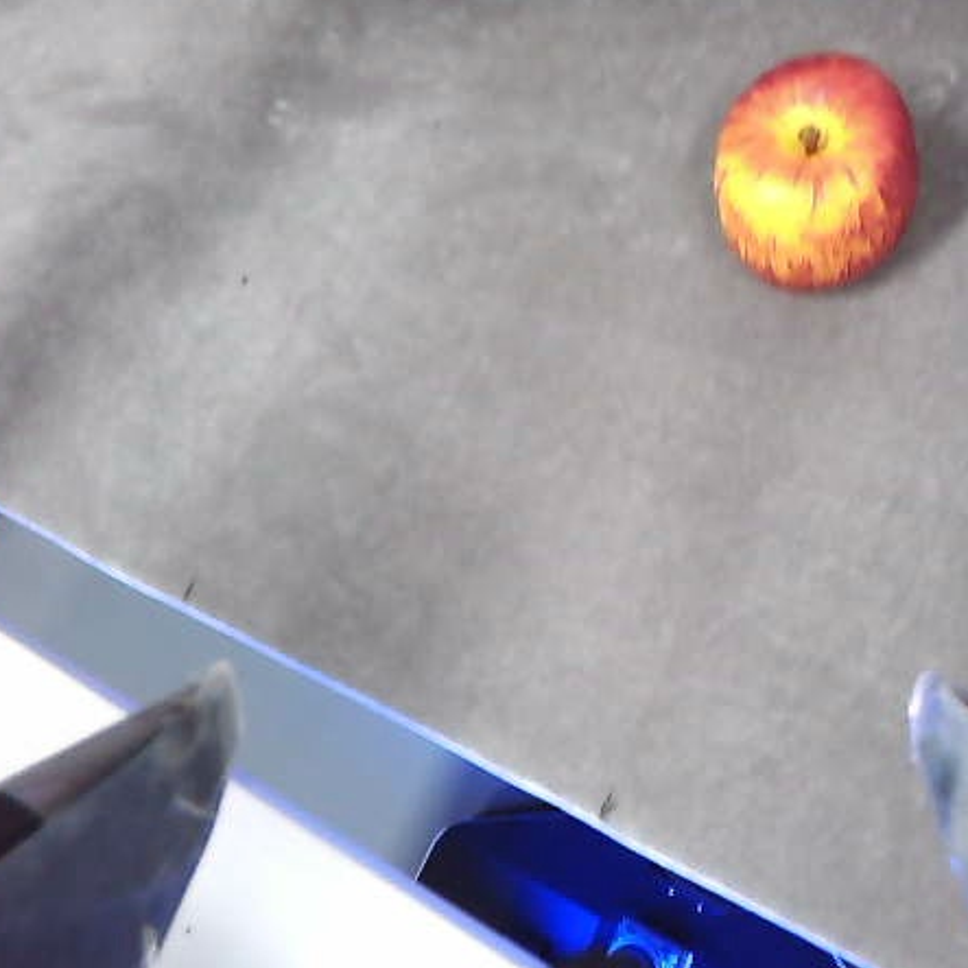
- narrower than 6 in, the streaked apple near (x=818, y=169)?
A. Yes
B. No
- A.
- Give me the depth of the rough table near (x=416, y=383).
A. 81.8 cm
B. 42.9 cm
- B.
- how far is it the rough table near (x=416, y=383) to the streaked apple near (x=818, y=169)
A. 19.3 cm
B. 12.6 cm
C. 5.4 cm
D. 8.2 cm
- A.
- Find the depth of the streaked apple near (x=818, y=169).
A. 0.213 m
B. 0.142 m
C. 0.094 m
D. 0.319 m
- D.
